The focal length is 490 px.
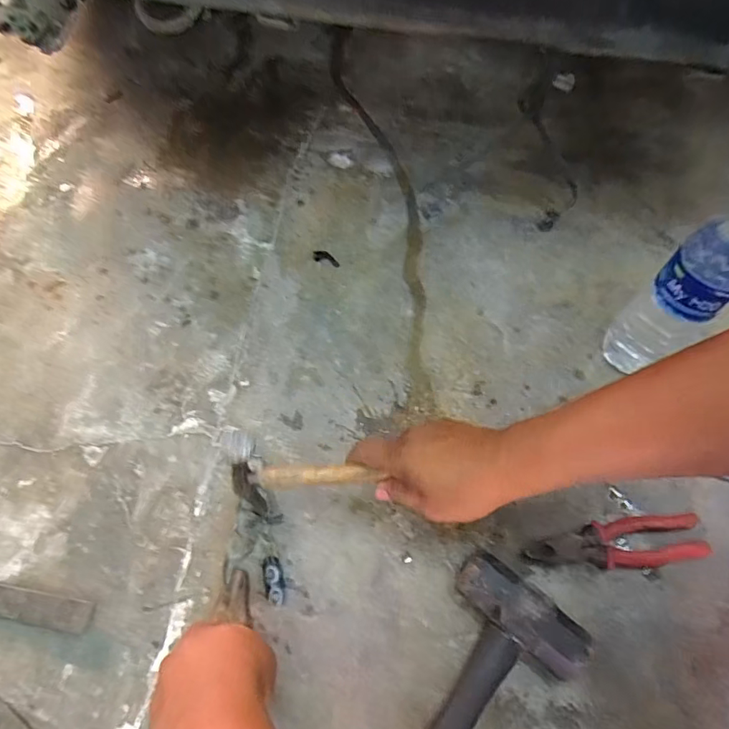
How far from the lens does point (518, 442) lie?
40.4cm

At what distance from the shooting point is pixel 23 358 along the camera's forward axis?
2.072 feet

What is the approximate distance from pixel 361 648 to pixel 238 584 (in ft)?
0.469

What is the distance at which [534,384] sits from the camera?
0.637 meters

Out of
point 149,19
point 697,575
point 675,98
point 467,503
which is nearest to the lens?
point 467,503

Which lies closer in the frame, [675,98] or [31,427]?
[31,427]

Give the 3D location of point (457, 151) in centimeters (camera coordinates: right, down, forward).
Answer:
(16.0, -36.6, 84.2)

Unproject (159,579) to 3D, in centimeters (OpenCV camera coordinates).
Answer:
(-21.6, 22.6, 51.5)

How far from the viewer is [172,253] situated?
721mm

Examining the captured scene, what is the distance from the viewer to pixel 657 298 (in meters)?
0.546

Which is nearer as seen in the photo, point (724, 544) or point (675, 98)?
point (724, 544)

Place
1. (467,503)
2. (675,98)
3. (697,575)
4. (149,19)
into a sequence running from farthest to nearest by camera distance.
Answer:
(675,98) > (149,19) > (697,575) > (467,503)

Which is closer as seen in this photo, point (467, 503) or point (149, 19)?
point (467, 503)

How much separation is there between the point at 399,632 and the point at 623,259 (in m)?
0.616

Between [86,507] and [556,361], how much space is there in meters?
0.600

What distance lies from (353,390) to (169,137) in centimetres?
55.6

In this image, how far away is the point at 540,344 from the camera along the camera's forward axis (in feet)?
2.180

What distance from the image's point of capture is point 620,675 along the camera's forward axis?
19.07 inches

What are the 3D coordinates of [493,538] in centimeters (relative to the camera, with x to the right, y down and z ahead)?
(14.3, 19.3, 54.2)

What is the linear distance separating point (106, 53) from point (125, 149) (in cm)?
28.0

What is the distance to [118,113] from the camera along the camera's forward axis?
86.3cm

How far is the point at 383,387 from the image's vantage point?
24.75 inches

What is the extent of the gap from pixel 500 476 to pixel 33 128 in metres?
0.943
